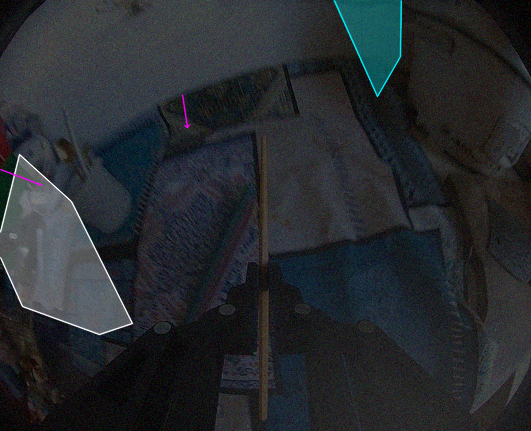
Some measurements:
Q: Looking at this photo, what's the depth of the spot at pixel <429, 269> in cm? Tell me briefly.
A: 13.8 centimeters, roughly.
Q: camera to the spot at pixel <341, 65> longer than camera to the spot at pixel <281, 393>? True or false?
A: True.
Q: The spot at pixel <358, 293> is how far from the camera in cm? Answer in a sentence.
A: The spot at pixel <358, 293> sits about 16.2 centimeters away.
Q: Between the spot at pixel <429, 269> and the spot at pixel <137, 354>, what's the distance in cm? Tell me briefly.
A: Somewhere around 22.0 centimeters.
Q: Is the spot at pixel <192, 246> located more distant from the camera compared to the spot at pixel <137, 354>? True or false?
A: True.
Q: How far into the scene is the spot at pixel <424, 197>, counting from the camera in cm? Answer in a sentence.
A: It's 18.4 centimeters away.
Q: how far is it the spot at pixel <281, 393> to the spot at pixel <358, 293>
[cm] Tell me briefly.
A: Around 11.9 centimeters, point to point.
